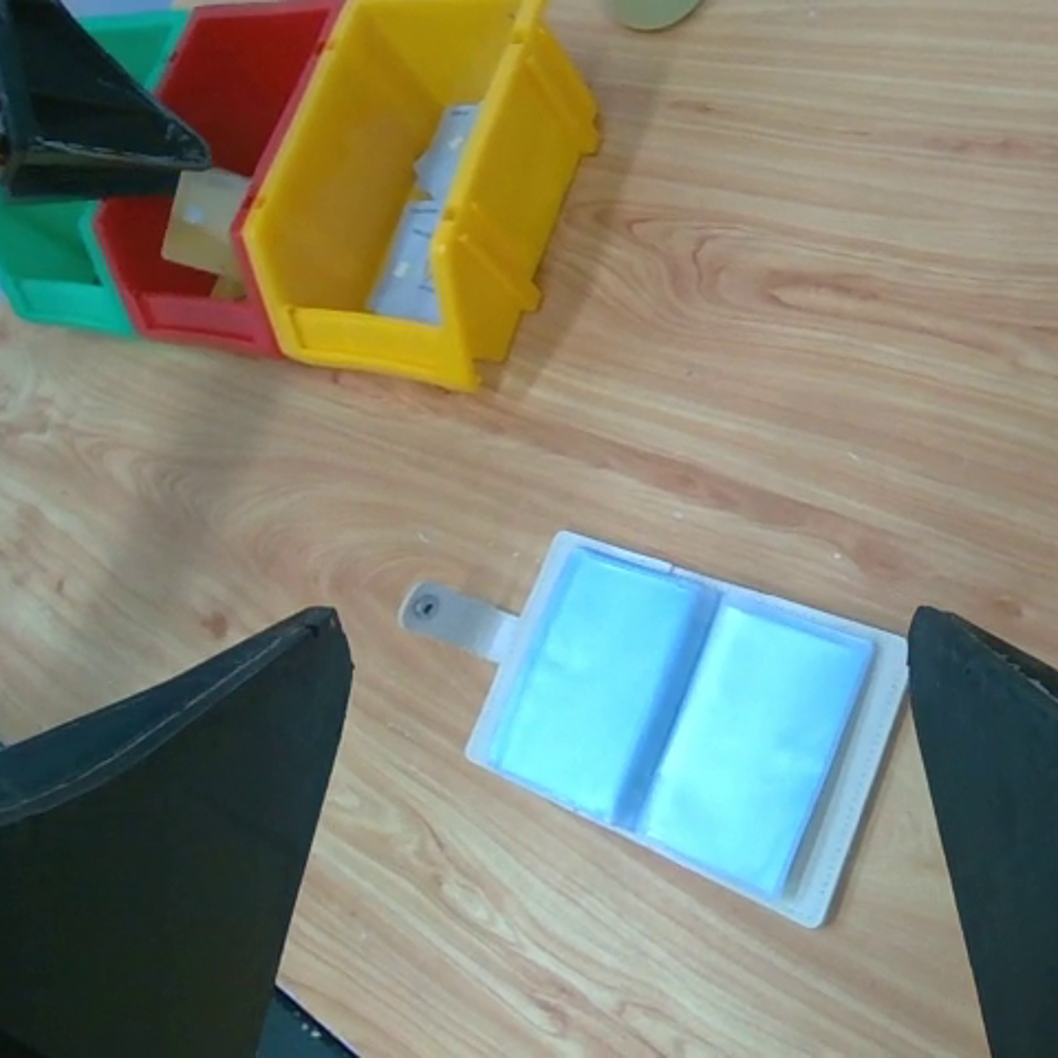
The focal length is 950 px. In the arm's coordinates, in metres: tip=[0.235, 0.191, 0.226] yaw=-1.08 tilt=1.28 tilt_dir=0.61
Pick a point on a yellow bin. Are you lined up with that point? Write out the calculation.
Yellow bin: at (424, 60)
Spot straight below the gripper: (848, 782)
Gap right in the image ≈ -0.172 m
Gap up in the image ≈ 0.362 m
Image right, in the arm's axes = (cos(yaw), sin(yaw)) = (cos(-1.08), sin(-1.08)) = (0.471, -0.882)
Image up, in the arm's axes = (-sin(yaw), cos(yaw)) = (0.882, 0.471)
Move = gap right × image right + gap up × image up = -0.172 × (0.471, -0.882) + 0.362 × (0.882, 0.471) = (0.238, 0.322) m
Goal = tip + move = (0.235, 0.191) + (0.238, 0.322) = (0.473, 0.513) m
Distance to move = √(0.238² + 0.322²) = 0.400 m
Lined up (within 0.02 m)? 0.400 ≥ 0.02, so no
